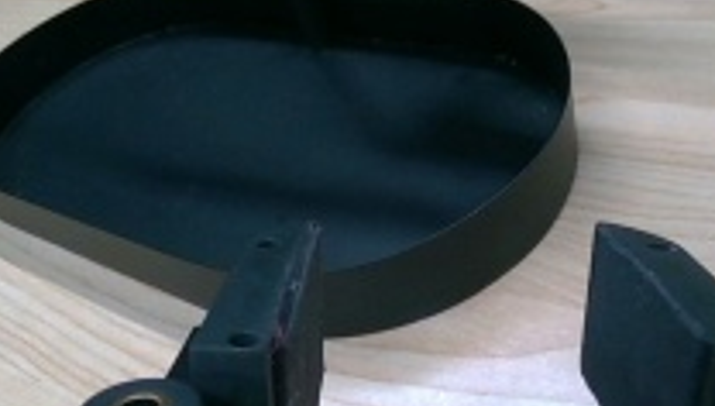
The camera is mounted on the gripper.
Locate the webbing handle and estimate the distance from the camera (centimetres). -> Not in frame
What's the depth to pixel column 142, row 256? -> Around 24.6 cm
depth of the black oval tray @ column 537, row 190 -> Around 21.7 cm
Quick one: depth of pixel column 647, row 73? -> Around 27.5 cm
